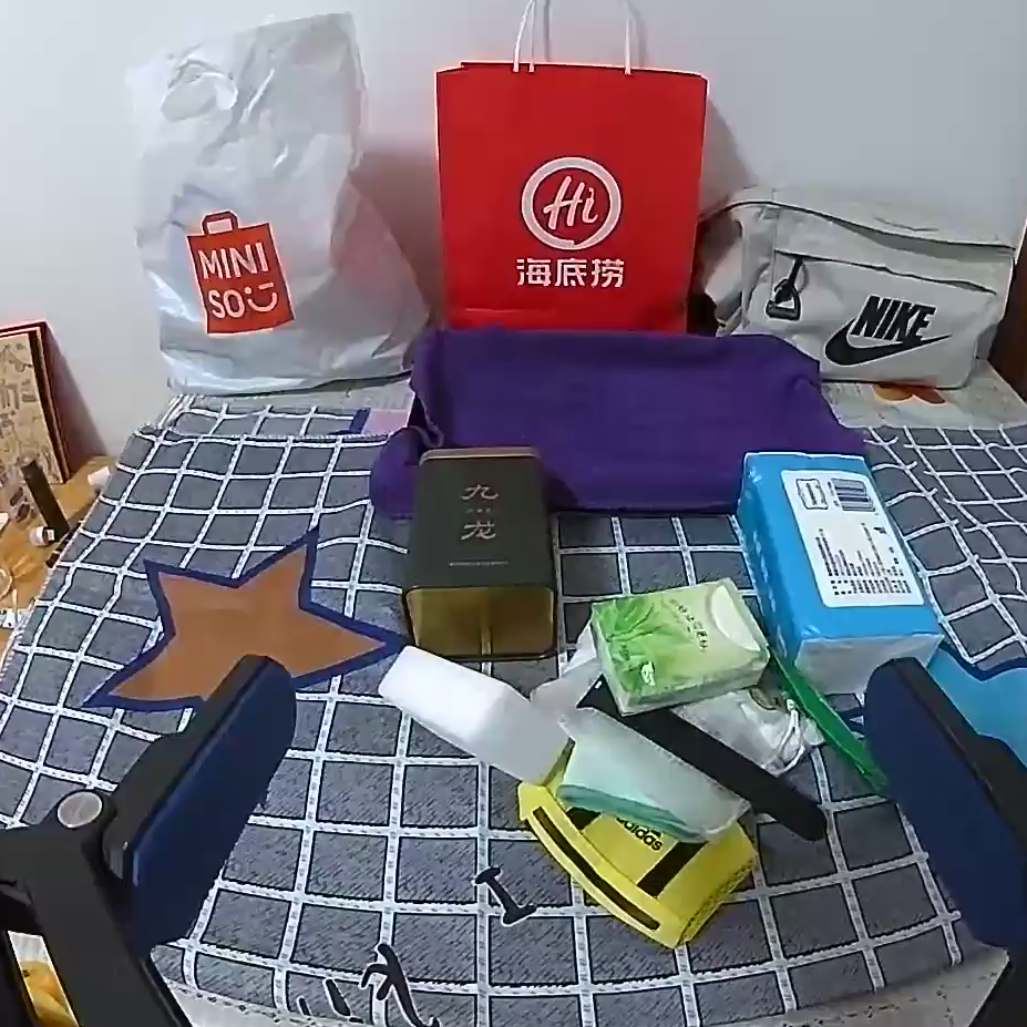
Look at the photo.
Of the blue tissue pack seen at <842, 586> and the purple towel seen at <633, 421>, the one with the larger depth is the purple towel.
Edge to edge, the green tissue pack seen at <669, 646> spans 54 millimetres.
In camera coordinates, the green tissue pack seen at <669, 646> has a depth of 301 millimetres.
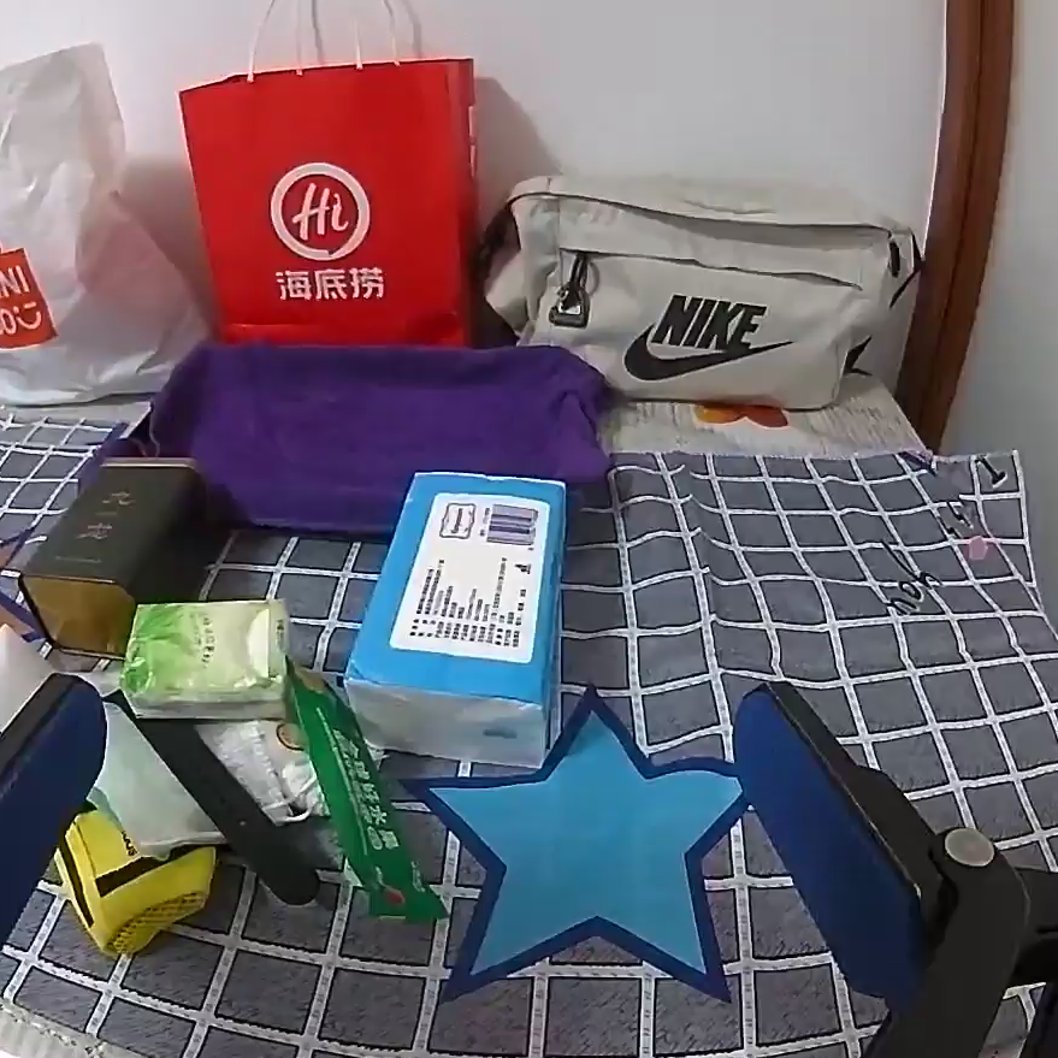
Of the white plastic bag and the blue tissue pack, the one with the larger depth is the white plastic bag.
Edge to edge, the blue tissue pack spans 90 millimetres.
